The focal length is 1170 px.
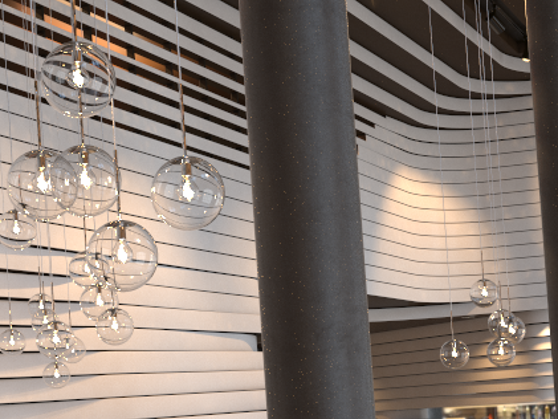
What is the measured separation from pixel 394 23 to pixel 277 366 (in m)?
9.81

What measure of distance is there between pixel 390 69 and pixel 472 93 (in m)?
2.08

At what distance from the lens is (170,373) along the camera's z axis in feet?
30.6

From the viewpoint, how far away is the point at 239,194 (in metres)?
11.1

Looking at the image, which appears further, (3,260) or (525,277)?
(525,277)

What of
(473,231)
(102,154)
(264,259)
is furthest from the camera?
(473,231)

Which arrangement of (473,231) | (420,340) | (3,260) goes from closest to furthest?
(3,260) → (473,231) → (420,340)

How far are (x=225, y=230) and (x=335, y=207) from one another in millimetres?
6850

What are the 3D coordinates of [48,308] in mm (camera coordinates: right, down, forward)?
(-1425, 610, 7223)

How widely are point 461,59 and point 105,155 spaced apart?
1246 centimetres

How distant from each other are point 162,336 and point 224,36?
3.28 meters

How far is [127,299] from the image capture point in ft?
30.0

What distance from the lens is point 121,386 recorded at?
8.88 m

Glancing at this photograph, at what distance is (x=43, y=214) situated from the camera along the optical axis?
9.17 ft

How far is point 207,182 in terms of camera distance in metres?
2.64

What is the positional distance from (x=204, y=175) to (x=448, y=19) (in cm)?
1108

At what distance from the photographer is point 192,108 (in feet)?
34.7

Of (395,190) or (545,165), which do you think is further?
(395,190)

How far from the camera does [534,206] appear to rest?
15895 mm

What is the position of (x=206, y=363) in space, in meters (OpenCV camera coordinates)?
(-0.62, 1.30, 9.84)

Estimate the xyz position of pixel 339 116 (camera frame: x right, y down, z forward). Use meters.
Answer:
(0.21, -0.31, 4.03)

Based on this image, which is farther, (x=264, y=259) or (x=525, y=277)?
(x=525, y=277)

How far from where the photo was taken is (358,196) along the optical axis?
4069mm
